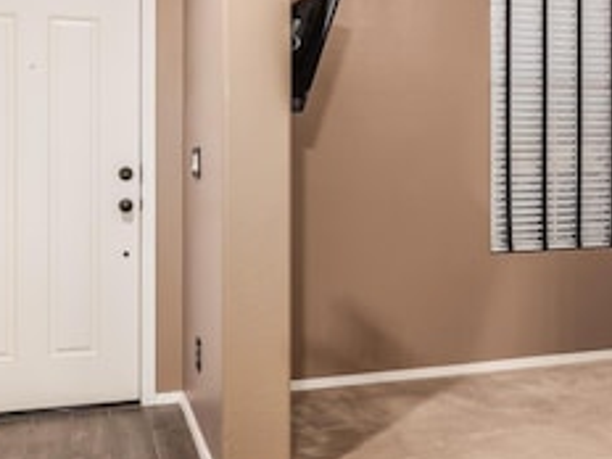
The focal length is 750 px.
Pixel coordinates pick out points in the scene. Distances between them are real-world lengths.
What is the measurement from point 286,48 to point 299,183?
4.34 ft

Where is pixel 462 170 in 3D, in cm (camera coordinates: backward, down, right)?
(-405, -34, 87)

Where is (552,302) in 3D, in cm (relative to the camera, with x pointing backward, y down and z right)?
(-423, 40, 142)

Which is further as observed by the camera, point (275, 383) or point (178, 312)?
point (178, 312)

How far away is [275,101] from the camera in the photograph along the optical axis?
2.55m

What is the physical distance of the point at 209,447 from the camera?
2.86 meters

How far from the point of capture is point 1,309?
11.3 feet

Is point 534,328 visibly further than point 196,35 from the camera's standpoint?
Yes

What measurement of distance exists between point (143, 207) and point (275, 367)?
1.26 m

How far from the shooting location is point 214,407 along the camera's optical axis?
2756 mm

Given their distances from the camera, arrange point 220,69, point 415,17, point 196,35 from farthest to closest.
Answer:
point 415,17 > point 196,35 > point 220,69

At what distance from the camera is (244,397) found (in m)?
2.62

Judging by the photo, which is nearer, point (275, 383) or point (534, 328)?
point (275, 383)

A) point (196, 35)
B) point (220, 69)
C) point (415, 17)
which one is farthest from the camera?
point (415, 17)

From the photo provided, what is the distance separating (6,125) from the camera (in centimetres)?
338

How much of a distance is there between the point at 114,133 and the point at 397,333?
5.83 feet

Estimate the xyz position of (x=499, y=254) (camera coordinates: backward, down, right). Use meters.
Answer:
(-4.15, 0.13, 1.10)

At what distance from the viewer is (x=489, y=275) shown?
4129 millimetres

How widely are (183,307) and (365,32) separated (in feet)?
5.48

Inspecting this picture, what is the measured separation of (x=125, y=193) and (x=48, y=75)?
0.64m

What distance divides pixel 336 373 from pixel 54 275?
1.48 metres

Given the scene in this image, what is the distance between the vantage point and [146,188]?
11.6 feet

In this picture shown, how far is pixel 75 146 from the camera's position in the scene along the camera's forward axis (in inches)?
136
